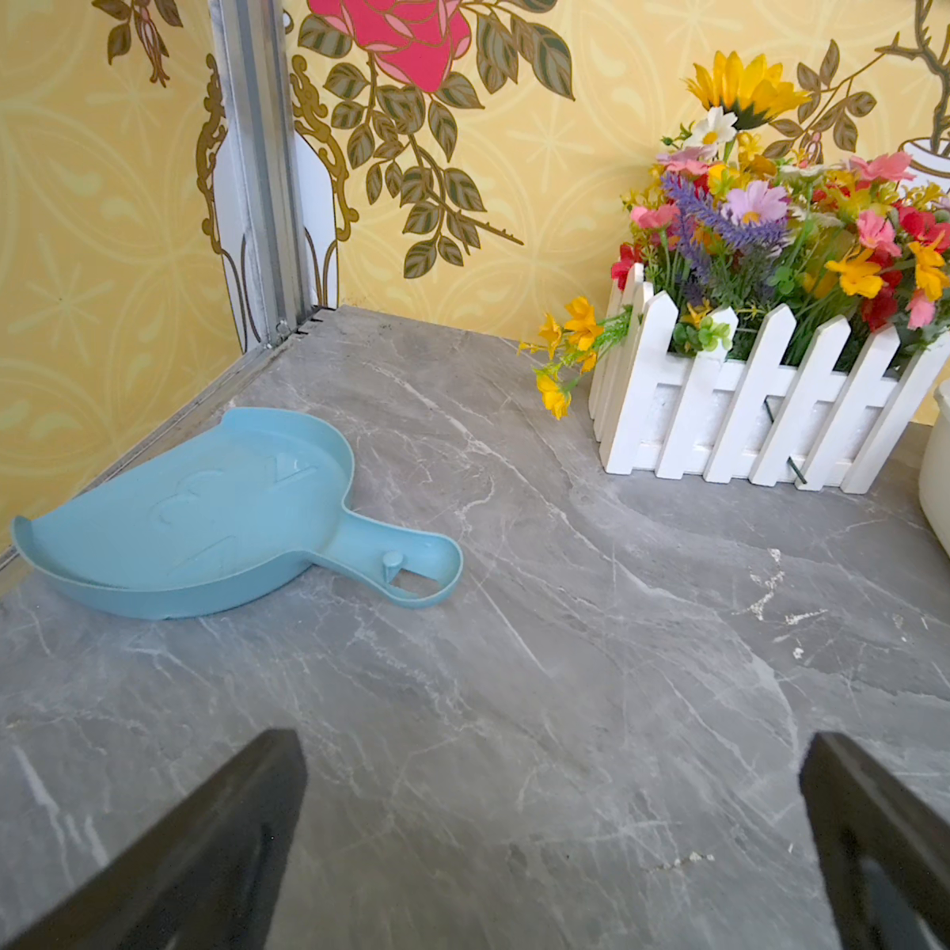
Question: Robot, how far forward along the gripper's axis is the blue dustpan at [177, 542] from your fingertips?
Answer: 15.4 centimeters

Question: Along the gripper's pointing direction, would the white picket flower box at [678, 413] lie beyond a 10 centimeters advance?
Answer: yes

Question: I need to center on the white picket flower box at [678, 413]. Shift left or right?
Answer: right

Question: Should the hand be moved left or right to match up with the blue dustpan at [177, 542]?
Answer: left

